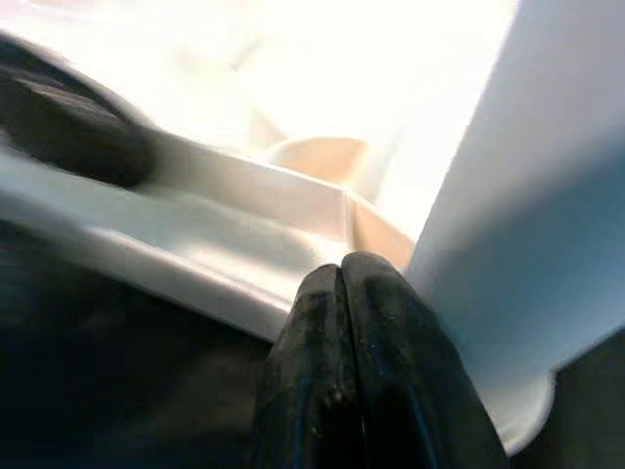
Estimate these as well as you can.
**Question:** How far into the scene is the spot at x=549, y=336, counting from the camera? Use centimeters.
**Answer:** 8.3 cm

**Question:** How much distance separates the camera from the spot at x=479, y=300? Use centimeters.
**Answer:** 7.5 cm

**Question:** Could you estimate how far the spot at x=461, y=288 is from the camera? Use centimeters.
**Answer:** 7.6 cm

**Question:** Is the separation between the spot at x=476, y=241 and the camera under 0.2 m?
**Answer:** yes

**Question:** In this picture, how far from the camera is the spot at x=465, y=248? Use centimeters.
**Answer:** 7.3 cm

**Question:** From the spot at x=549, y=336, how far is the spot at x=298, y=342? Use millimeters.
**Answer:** 57 mm

